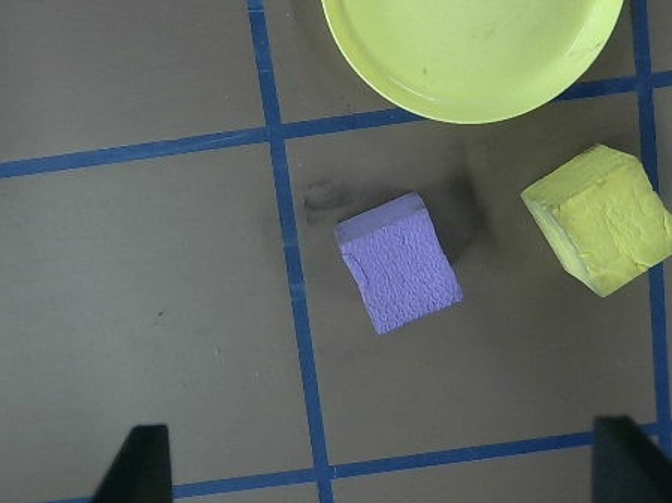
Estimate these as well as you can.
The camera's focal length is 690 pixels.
In the frame, is the purple block at [392, 252] to the right or to the left of the yellow block at [608, 227]?
=> Left
With an aperture of 8 centimetres, is the gripper too narrow for the purple block at [392, 252]?
=> No
Is the yellow block at [608, 227] too wide for a parallel gripper with a 3.2 centimetres stroke?
=> Yes
